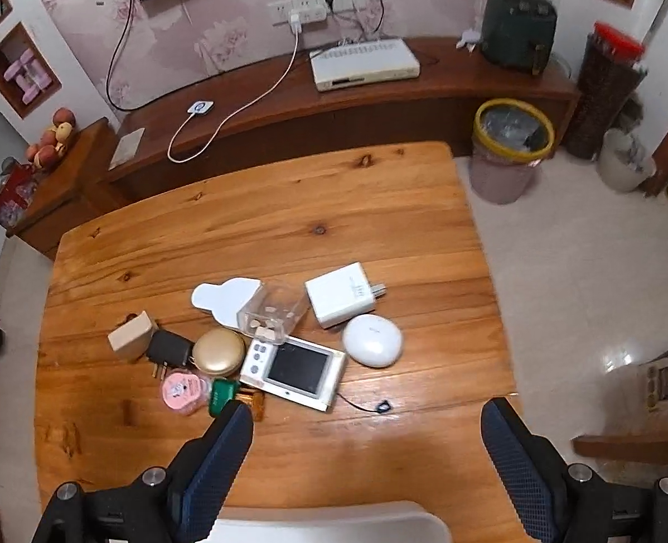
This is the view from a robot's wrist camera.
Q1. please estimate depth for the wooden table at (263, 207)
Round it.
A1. 41 cm

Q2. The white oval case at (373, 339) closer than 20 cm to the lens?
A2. Nope

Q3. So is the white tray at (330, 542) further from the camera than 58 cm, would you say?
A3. Nope

